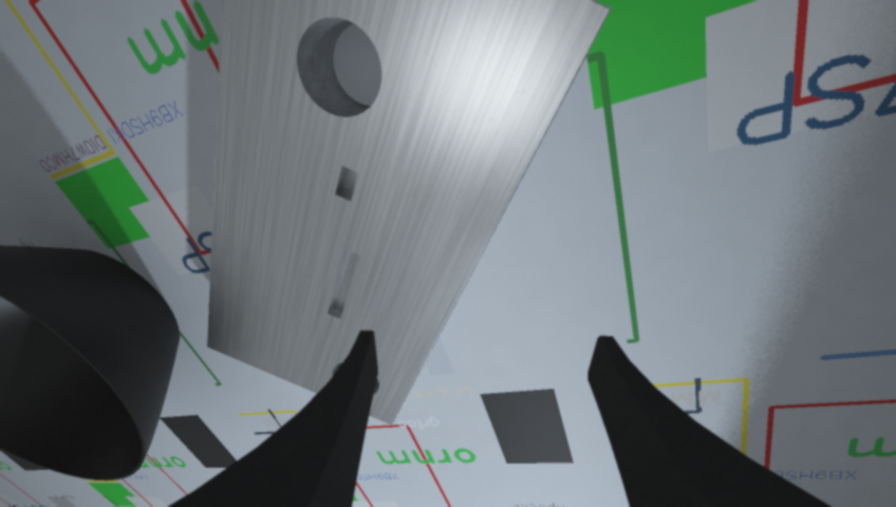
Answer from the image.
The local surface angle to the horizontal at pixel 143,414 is 67 deg.
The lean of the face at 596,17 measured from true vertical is 90 deg.
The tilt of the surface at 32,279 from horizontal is 63 deg.
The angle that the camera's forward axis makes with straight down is 31 deg.
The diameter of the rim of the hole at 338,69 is 0.03 meters.
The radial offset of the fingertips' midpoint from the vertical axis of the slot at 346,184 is 0.06 meters.
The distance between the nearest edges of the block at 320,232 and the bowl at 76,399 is 0.03 meters.
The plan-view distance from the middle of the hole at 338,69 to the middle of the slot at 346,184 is 0.04 meters.
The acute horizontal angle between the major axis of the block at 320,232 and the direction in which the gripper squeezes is 69 deg.
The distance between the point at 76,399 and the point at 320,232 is 0.24 meters.
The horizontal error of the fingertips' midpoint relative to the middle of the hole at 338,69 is 0.09 meters.
